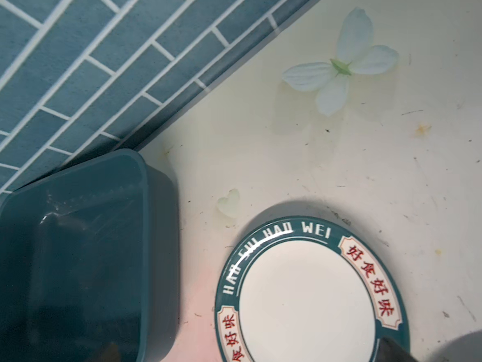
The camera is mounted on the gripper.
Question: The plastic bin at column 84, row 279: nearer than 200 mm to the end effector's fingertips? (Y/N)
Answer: N

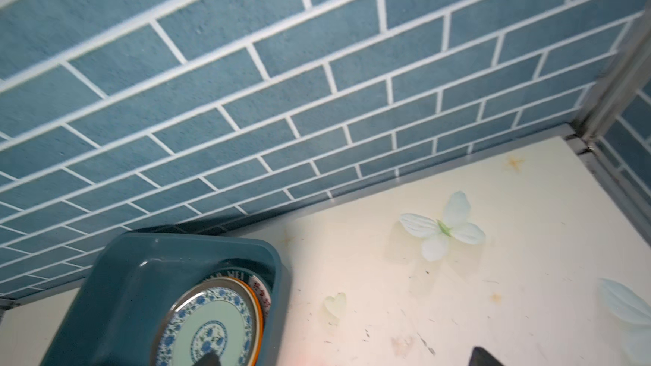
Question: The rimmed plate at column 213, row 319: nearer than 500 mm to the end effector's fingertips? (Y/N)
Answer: Y

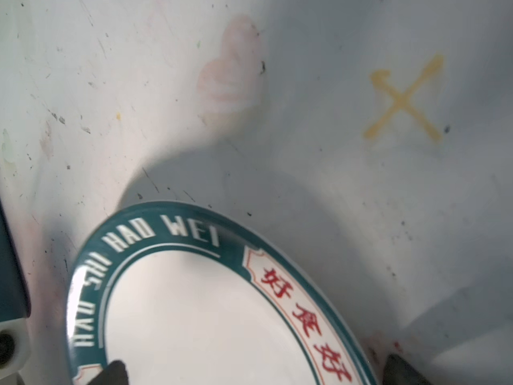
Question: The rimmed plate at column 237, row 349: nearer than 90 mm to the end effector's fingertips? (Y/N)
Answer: Y

